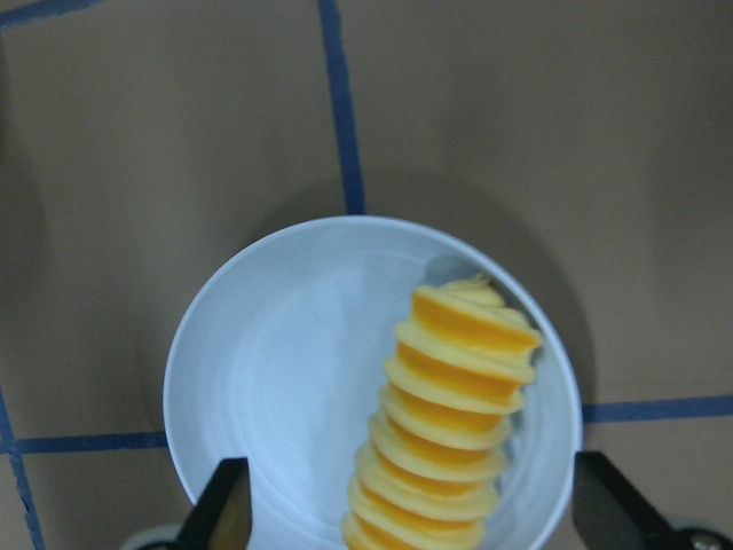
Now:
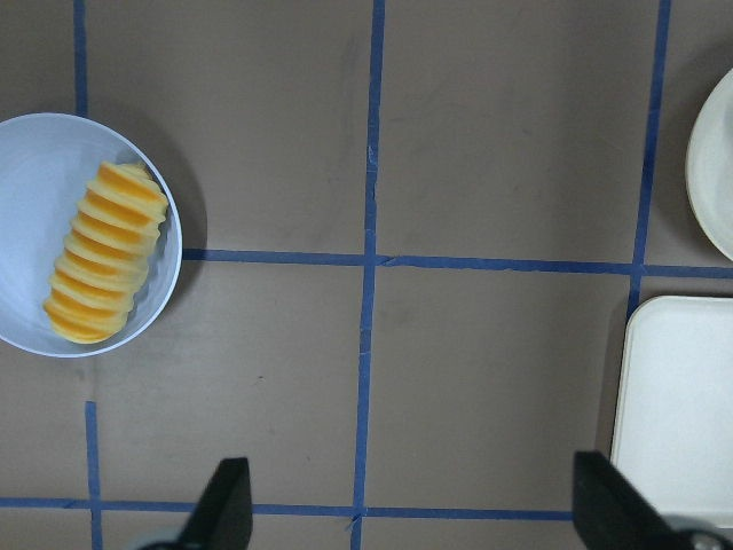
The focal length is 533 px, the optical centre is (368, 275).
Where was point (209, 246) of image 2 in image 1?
[602, 399]
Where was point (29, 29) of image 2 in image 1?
[254, 81]
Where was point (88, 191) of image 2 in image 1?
[403, 347]
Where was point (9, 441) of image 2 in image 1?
out of view
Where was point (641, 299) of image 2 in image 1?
out of view
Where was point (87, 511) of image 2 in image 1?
out of view
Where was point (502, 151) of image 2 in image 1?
out of view
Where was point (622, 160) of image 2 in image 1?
out of view
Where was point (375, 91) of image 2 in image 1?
out of view
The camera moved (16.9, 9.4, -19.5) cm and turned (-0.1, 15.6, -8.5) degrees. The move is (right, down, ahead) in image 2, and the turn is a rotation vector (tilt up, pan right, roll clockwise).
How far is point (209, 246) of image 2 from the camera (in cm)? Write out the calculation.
In image 1: (602, 399)
Lens distortion: small
Without the rotation = (602, 399) rotated by (0.1, -15.6, 8.5) degrees = (426, 410)
Parallax in x = 426 - 209 = 217 px
Pixels from centre = 426 - 368 = 58 px
Depth = (focal length * move right - pixels from centre * move ahead) / parallax = (533 * 16.9 - 58 * (-19.5)) / 217 = (9007.7 - (-1131)) / 217 = 10138.7 / 217 = 46.7 cm
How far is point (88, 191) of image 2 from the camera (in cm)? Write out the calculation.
In image 1: (403, 347)
Lens distortion: small
Without the rotation = (403, 347) rotated by (0.1, -15.6, 8.5) degrees = (245, 341)
Parallax in x = 245 - 88 = 157 px
Pixels from centre = 245 - 368 = -123 px
Depth = (focal length * move right - pixels from centre * move ahead) / parallax = (533 * 16.9 - (-123) * (-19.5)) / 157 = (9007.7 - 2398.5) / 157 = 6609.2 / 157 = 42.1 cm
